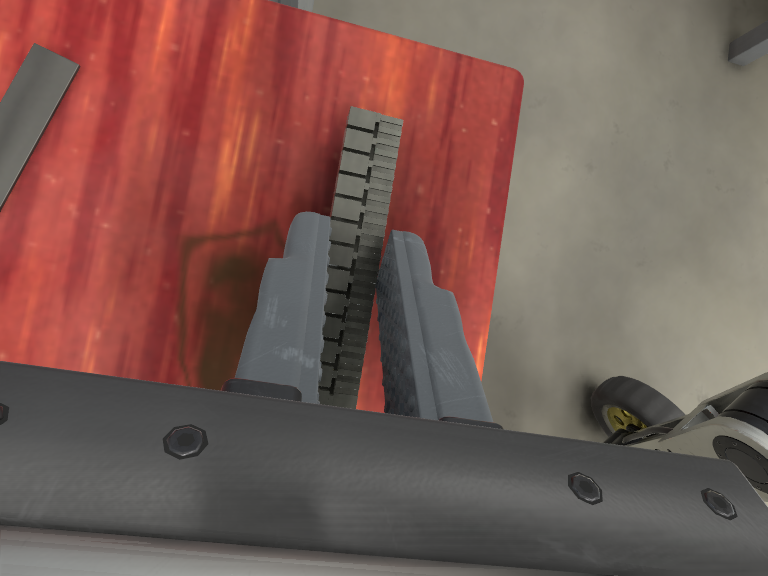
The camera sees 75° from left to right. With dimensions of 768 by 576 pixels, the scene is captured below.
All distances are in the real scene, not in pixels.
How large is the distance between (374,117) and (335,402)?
0.09m

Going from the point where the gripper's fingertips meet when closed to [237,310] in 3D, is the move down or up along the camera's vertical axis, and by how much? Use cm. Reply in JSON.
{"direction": "down", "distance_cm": 1.9}

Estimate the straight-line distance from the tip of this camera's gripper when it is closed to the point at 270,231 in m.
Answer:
0.04

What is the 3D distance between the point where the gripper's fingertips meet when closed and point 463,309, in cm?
5.4

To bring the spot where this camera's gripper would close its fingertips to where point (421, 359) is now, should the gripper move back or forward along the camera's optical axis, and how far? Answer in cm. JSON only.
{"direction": "back", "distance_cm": 5.1}

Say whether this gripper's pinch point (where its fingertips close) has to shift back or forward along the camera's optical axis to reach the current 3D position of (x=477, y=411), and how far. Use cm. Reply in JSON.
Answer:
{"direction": "back", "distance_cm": 6.1}

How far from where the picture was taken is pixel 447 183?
0.19 metres

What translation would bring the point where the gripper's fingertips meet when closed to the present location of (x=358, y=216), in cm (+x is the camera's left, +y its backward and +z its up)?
(-0.1, 0.0, 1.0)

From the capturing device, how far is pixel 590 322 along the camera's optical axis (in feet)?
3.27

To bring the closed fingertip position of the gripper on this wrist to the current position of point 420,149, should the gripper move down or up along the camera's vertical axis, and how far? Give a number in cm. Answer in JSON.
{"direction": "up", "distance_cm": 4.0}

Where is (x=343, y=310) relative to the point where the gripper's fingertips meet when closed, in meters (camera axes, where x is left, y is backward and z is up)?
(0.003, 0.002, -0.018)

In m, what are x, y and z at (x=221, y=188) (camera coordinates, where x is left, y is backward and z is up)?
(0.055, -0.170, 0.034)

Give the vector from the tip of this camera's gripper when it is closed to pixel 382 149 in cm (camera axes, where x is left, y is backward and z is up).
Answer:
(-0.9, -0.4, 3.2)

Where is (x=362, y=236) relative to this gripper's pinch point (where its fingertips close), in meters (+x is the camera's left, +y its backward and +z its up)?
(-0.002, -0.001, 0.005)

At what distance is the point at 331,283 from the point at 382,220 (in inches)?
0.99

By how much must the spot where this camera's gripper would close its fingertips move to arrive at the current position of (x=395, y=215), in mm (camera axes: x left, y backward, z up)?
(-13, -30, 15)

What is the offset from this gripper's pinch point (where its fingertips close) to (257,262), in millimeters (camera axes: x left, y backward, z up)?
(34, -19, -3)

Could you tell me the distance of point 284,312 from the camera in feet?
0.33

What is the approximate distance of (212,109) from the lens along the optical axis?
0.17 meters

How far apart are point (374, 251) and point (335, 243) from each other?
0.040ft
